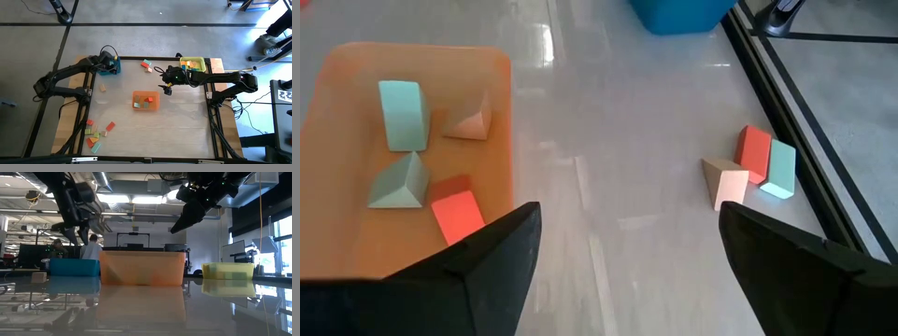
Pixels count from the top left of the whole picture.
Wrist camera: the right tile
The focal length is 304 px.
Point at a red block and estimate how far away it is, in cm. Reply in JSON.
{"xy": [456, 212], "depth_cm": 22.4}
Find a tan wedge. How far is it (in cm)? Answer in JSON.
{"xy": [473, 122], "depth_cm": 25.6}
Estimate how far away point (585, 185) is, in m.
0.281
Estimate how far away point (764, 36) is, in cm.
190.7
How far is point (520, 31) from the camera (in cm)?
35.9
